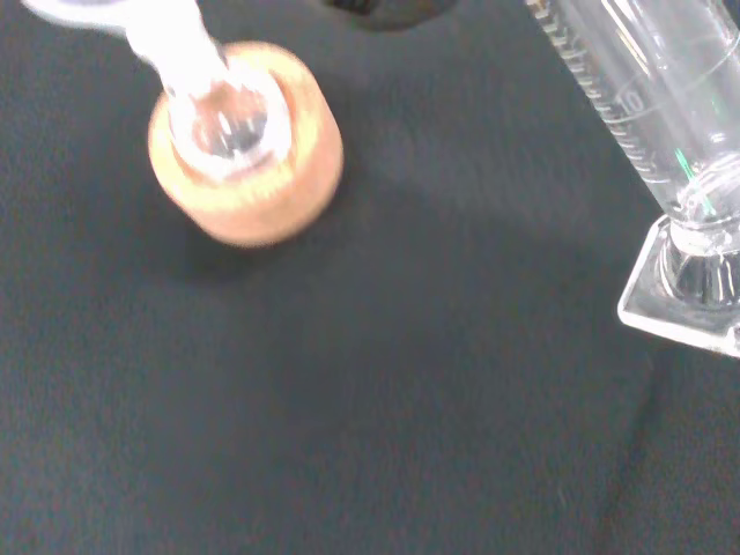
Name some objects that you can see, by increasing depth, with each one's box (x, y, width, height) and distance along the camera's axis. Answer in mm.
clear glass flask: [22, 0, 269, 183]; 288 mm
round wooden stand: [149, 43, 194, 204]; 297 mm

